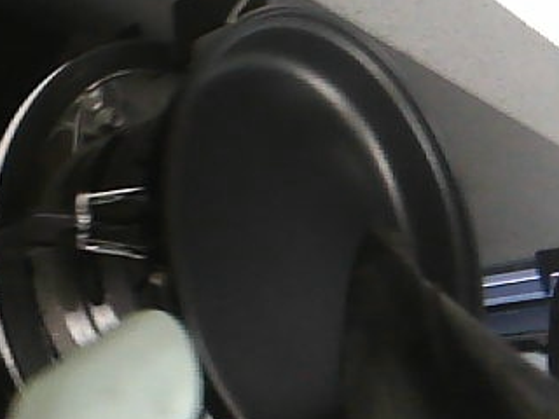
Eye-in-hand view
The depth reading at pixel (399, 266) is 11.2 cm.
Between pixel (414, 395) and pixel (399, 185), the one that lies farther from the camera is pixel (399, 185).
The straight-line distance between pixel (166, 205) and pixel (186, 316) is 3.2 cm.
